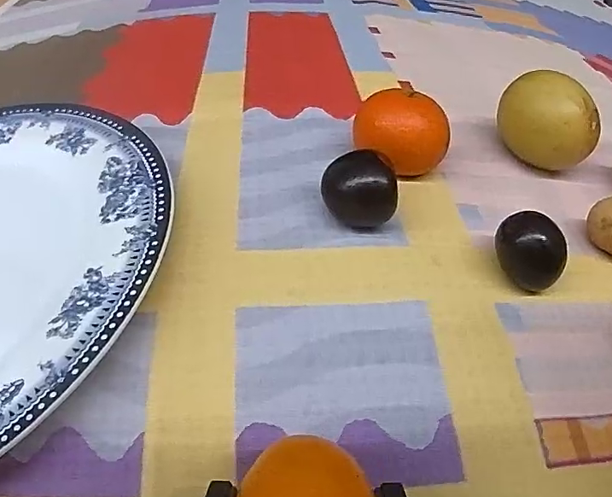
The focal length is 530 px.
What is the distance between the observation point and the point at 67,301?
151 millimetres

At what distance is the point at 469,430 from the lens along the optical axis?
0.444 feet

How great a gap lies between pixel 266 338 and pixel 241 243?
43 mm

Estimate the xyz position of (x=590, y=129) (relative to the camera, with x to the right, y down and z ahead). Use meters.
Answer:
(0.126, -0.060, 0.210)

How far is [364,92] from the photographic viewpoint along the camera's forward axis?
28.1 cm

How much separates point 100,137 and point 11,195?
0.046 m

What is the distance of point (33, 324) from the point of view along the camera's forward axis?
14.7 centimetres

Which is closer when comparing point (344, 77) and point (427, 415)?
point (427, 415)

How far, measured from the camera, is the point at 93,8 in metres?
0.416

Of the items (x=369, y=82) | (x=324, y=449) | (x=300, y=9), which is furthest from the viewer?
(x=300, y=9)

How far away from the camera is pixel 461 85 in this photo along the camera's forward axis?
0.300 m

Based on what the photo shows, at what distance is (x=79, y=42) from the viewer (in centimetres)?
35.0

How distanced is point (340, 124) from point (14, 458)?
200mm

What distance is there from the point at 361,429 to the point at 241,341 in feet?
0.148

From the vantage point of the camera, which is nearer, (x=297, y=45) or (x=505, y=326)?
(x=505, y=326)

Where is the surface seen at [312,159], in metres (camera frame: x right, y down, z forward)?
(0.003, -0.039, 0.227)

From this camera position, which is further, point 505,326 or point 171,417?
point 505,326

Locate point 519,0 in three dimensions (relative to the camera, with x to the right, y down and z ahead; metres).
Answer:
(0.236, -0.295, 0.519)

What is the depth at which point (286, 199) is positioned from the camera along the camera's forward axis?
0.205m

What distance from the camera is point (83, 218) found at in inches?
7.29

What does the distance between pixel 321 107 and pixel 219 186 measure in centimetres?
8.3

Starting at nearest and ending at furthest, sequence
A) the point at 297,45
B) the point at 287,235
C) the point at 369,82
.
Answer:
the point at 287,235, the point at 369,82, the point at 297,45
